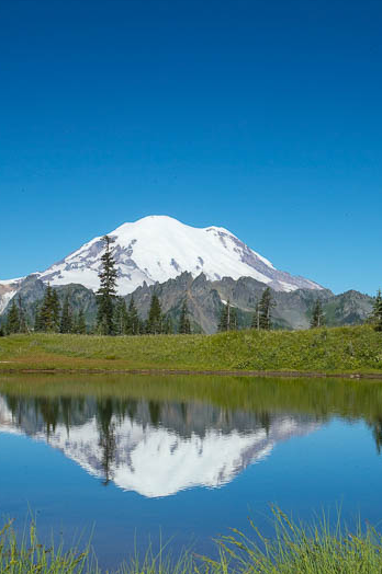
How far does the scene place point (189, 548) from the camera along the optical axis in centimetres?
832

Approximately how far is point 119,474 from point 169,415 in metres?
10.9

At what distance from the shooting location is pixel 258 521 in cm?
982

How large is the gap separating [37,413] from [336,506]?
17047 millimetres

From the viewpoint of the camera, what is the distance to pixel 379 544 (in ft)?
21.1

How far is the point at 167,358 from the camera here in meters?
55.2

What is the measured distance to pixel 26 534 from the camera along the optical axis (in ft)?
28.1

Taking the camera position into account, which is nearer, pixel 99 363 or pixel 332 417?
pixel 332 417

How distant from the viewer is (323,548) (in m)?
5.64

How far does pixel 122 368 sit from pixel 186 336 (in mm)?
17727

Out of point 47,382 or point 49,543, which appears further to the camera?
point 47,382

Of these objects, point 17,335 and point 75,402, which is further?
point 17,335

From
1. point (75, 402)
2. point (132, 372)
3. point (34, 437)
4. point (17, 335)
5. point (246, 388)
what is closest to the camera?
point (34, 437)

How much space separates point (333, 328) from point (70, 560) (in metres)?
56.7

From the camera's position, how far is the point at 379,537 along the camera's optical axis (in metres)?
7.45

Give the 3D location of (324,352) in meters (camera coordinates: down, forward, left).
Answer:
(5.61, 50.65, -11.28)

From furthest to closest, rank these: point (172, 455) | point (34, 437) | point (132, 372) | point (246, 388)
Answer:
point (132, 372) > point (246, 388) > point (34, 437) > point (172, 455)

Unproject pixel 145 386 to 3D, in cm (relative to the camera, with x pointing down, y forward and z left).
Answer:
(644, 3826, 293)

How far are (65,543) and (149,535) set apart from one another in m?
1.45

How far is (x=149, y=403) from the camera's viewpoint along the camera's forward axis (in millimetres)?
29077

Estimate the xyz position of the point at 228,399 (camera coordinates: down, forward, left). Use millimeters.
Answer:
(5768, 30228, -1930)

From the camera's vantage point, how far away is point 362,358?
48459mm

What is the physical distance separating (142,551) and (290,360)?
4326 centimetres
